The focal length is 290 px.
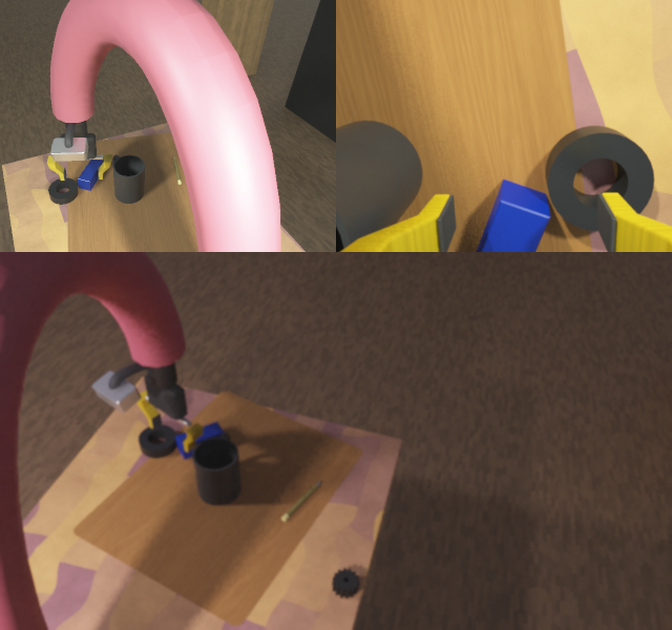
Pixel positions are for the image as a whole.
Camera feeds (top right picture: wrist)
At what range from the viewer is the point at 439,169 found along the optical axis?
0.640ft

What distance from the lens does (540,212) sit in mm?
166

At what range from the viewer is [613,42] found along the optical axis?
17.3 cm

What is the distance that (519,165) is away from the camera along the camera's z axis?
0.192 metres

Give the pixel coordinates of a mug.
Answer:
(351, 189)

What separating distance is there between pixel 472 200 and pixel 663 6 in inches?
6.61

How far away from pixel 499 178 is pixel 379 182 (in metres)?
0.078

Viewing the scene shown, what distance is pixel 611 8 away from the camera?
6.63 inches

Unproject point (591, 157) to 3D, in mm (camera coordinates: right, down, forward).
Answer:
(51, 18, 168)

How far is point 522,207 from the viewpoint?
0.538 feet

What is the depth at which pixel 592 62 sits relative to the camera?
17.6cm

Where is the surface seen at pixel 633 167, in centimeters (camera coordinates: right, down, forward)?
(7.5, 2.4, 16.8)

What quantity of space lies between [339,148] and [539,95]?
112 millimetres

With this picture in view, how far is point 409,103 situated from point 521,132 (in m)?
0.074

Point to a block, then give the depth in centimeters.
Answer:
(510, 235), 16.7 centimeters

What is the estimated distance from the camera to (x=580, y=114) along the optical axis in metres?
0.183
